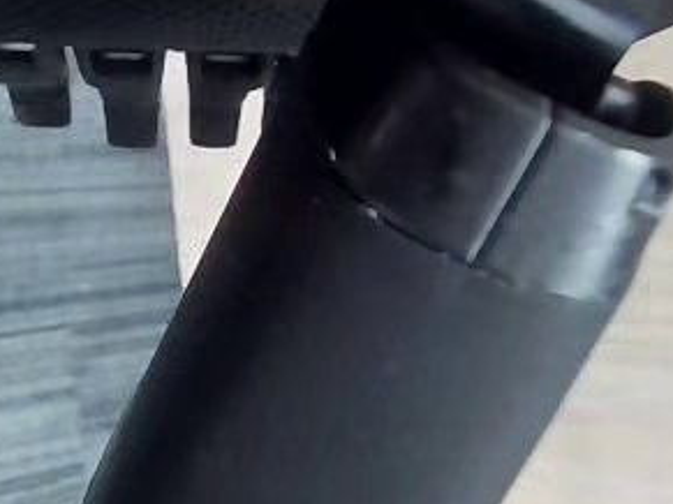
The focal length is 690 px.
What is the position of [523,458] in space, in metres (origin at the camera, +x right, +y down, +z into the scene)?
(0.016, 0.019, 0.066)

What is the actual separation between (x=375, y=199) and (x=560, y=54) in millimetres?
17

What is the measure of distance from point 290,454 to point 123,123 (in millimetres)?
109

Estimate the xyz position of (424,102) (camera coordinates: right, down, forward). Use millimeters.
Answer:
(6, -11, 52)

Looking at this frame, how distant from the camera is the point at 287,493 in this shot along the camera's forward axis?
0.06 metres

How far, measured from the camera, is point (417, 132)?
0.172ft

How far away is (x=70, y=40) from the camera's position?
0.08 metres

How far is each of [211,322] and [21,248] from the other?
567mm

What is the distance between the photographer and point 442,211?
0.05 meters

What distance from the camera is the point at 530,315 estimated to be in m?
0.06

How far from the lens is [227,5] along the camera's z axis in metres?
0.07

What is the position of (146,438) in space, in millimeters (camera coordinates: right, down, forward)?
(-18, 18, 64)

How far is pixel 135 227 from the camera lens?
0.62 metres

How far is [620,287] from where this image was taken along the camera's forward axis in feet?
0.20

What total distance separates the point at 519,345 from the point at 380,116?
21 mm

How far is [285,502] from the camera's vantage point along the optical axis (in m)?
0.06

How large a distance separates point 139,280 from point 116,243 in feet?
0.13
